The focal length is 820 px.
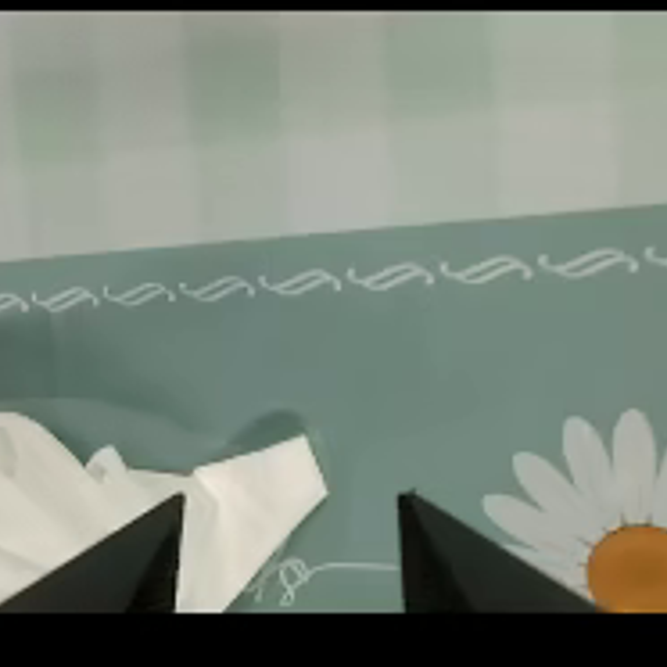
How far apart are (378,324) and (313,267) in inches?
1.36

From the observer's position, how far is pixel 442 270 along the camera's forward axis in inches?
12.48

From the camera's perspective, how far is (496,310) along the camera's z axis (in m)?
0.313

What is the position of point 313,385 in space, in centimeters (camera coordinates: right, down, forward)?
(-0.8, 2.1, 33.1)

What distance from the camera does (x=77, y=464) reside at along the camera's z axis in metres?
0.353

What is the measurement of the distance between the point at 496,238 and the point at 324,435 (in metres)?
0.102

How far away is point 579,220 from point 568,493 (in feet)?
0.328

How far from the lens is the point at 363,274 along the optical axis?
1.063ft

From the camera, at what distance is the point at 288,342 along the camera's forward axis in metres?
0.332

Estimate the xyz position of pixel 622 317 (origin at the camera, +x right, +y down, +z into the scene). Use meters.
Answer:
(0.103, -0.006, 0.302)

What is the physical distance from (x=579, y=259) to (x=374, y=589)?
0.150 meters

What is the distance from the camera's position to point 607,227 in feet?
0.992

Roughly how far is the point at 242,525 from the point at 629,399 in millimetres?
159

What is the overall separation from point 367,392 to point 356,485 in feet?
0.124

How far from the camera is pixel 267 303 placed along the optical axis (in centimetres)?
33.4

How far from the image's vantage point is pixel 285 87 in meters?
0.326

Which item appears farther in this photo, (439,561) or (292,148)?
(292,148)

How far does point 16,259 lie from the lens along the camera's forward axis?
0.360 meters

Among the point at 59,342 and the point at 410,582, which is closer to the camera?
the point at 410,582

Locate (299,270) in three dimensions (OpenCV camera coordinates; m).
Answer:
(-0.014, -0.025, 0.330)
